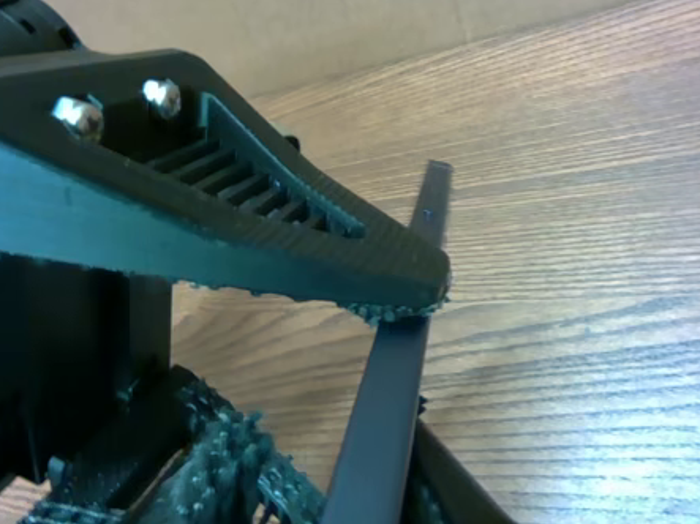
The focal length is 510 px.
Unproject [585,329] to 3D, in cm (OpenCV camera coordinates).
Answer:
(12.8, 3.7, 28.6)

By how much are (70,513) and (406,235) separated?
10.3cm

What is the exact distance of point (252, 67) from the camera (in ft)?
1.671

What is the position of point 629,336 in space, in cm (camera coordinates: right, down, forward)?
(14.7, 3.9, 27.5)

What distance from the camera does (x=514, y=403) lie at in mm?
280

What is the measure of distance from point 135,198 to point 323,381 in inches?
11.03

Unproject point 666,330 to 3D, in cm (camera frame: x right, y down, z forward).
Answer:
(16.2, 3.5, 27.0)

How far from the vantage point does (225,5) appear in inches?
17.87

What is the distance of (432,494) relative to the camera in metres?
0.068

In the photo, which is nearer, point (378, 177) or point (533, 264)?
point (533, 264)

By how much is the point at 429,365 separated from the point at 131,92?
256mm

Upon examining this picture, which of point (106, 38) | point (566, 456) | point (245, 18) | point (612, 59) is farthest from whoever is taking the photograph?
point (106, 38)

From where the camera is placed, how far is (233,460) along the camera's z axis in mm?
77

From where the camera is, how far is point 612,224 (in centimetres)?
31.1

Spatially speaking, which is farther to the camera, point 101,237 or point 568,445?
point 568,445

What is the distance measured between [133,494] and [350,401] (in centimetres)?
20.2

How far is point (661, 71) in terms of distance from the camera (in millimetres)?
356

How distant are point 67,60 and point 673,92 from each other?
1.234 ft

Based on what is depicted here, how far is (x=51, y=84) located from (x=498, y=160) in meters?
0.336

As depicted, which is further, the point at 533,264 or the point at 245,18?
the point at 245,18

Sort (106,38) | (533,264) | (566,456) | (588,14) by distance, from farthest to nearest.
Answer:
(106,38), (588,14), (533,264), (566,456)

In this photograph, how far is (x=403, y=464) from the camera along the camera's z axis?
6.9 cm

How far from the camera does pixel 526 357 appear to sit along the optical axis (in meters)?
0.290
